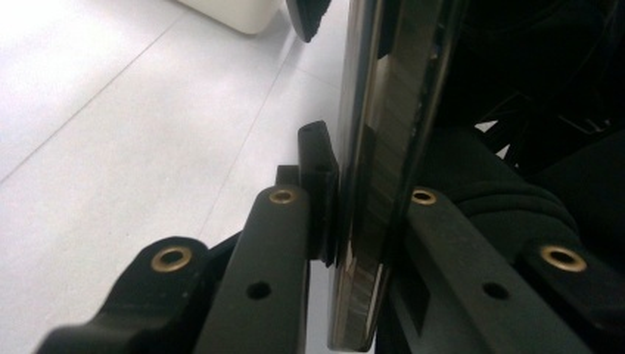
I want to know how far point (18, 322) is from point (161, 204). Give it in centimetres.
Straight line: 7.2 centimetres.

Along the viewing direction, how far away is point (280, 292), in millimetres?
It's 53 millimetres away.

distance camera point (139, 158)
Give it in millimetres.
Roughly 182 millimetres.

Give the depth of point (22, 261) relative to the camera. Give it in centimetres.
About 13.6 centimetres from the camera.

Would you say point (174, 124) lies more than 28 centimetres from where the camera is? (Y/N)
N

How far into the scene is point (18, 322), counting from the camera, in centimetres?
That's 12.5 centimetres.

